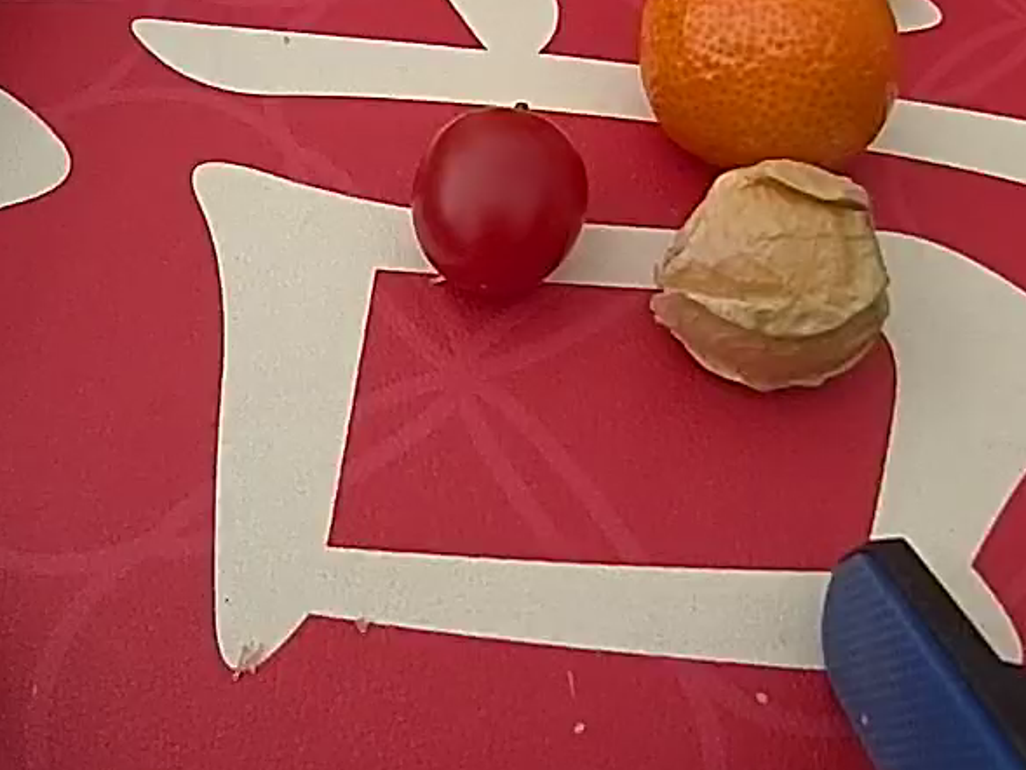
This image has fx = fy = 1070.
- What's the distance from my viewpoint to the small orange at [770, 47], in mm? Reply in plain English.
- Close to 127 mm.
- What's the distance from my viewpoint to the cherry tomato at [500, 197], in mm? Reply in plain English.
- Close to 124 mm.
- Quick check: width of the cherry tomato at [500, 197], in mm? Reply in plain English.
- It's about 21 mm across.
- How far is the cherry tomato at [500, 197] from the small orange at [770, 47], in mm? Reply in plain English.
- ~41 mm
